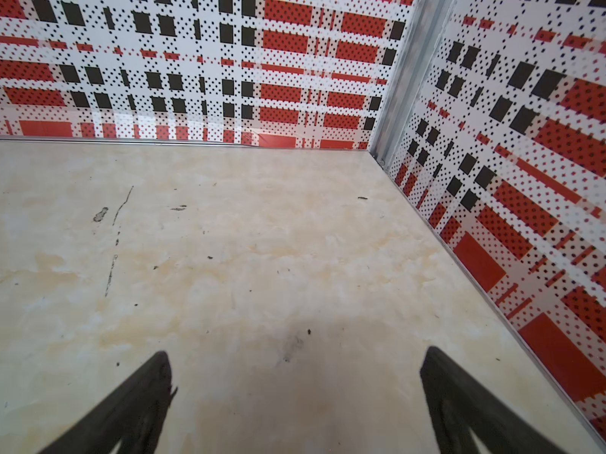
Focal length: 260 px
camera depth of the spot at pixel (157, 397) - 3.5 in.
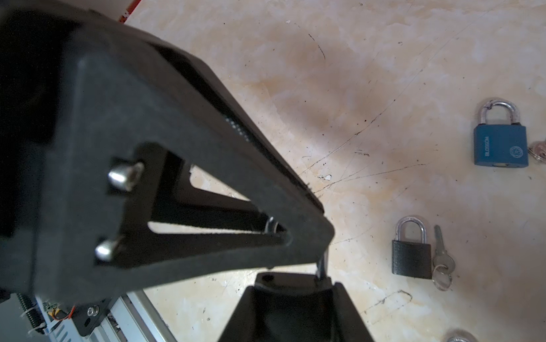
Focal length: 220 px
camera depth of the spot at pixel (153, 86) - 1.9 in.
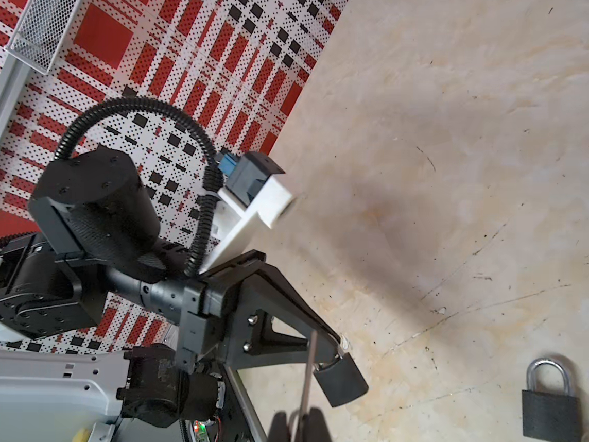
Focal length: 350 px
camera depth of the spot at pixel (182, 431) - 22.0 in.
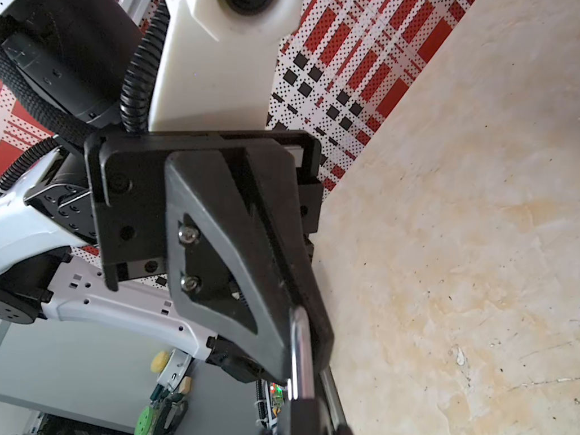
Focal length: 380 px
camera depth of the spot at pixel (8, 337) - 32.7 in.
